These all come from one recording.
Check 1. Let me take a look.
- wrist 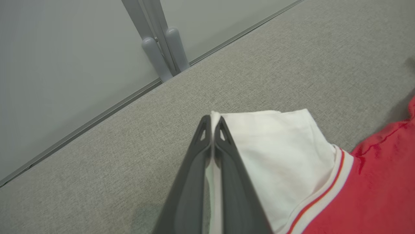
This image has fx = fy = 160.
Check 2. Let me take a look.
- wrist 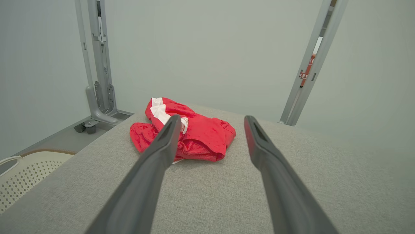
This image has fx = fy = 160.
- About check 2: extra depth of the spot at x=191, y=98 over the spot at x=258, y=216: 65 centimeters.
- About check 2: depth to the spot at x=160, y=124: 31 centimeters.
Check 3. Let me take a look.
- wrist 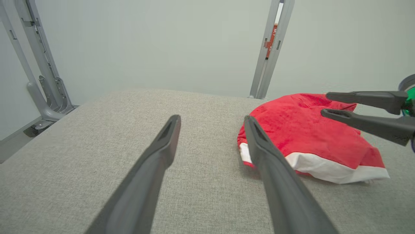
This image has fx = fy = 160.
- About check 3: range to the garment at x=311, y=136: 24 centimeters.
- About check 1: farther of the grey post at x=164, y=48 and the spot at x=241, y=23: The spot at x=241, y=23.
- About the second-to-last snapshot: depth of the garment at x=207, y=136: 30 centimeters.
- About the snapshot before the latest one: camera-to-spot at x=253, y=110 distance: 82 centimeters.
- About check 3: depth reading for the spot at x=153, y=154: 7 centimeters.
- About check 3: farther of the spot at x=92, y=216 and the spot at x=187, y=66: The spot at x=187, y=66.
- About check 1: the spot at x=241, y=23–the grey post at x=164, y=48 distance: 32 centimeters.
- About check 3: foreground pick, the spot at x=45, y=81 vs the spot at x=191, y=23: The spot at x=191, y=23.
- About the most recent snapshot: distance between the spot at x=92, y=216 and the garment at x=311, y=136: 31 centimeters.
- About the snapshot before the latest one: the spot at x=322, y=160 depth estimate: 34 centimeters.
